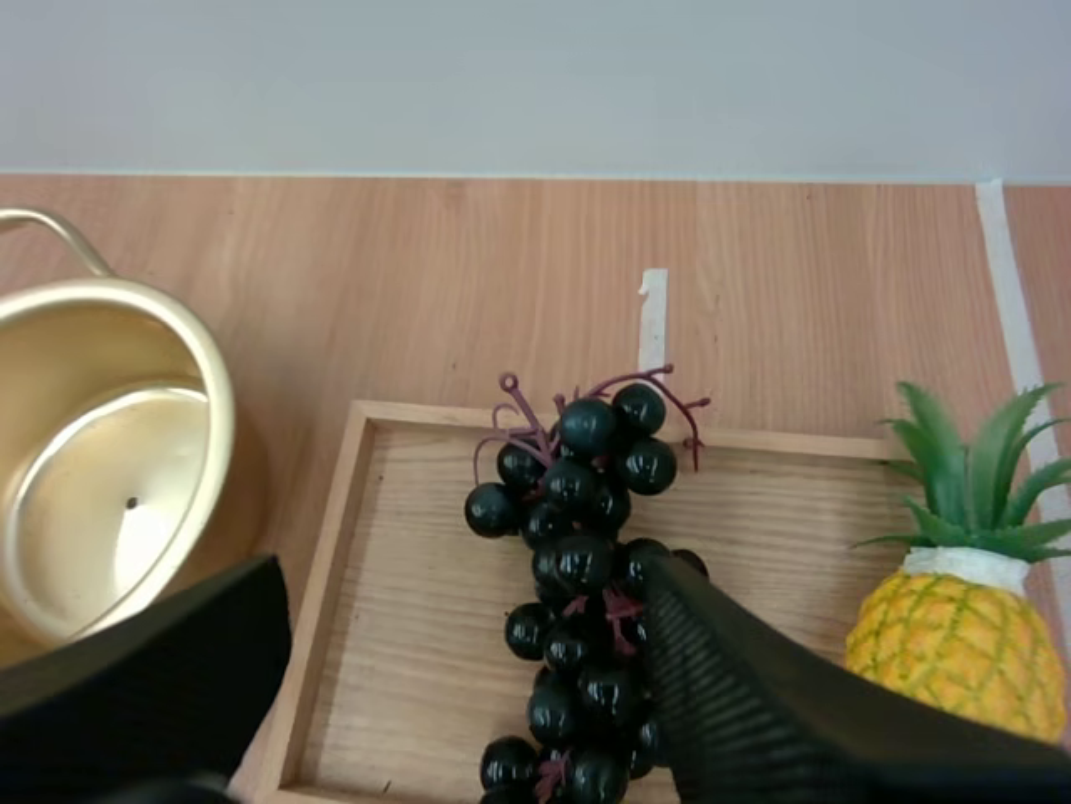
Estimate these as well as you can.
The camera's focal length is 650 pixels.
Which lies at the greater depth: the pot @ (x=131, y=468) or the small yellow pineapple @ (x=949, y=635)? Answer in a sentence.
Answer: Between the pot @ (x=131, y=468) and the small yellow pineapple @ (x=949, y=635), the greater distance from the camera belongs to the pot.
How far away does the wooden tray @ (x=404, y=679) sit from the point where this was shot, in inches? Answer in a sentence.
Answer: Along the camera's viewing axis, the wooden tray @ (x=404, y=679) is 9.9 inches out.
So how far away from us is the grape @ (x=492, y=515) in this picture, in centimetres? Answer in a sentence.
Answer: The grape @ (x=492, y=515) appears at a camera distance of 23.7 centimetres.
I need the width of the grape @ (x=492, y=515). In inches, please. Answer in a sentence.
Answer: For the grape @ (x=492, y=515), the width is 0.8 inches.
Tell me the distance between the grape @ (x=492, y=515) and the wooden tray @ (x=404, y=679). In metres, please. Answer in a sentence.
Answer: As the crow flies, the grape @ (x=492, y=515) to the wooden tray @ (x=404, y=679) is 0.078 metres.
